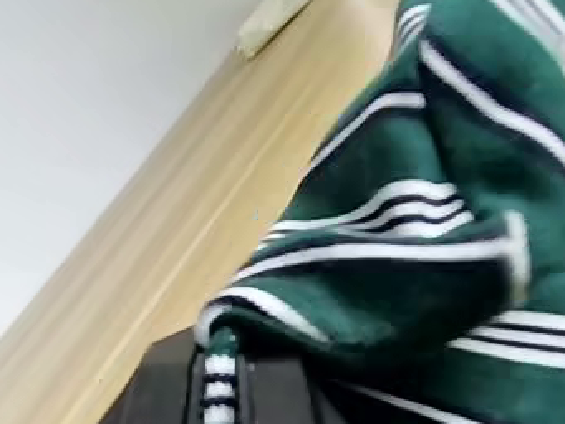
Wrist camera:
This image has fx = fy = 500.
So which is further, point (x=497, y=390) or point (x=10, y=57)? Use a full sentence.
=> From the camera's viewpoint, the farther of point (x=497, y=390) and point (x=10, y=57) is point (x=10, y=57).
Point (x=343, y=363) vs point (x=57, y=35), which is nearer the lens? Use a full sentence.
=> Of point (x=343, y=363) and point (x=57, y=35), the one in front from the camera's view is point (x=343, y=363).
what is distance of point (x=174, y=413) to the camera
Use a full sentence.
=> Point (x=174, y=413) has a depth from the camera of 6.0 centimetres.
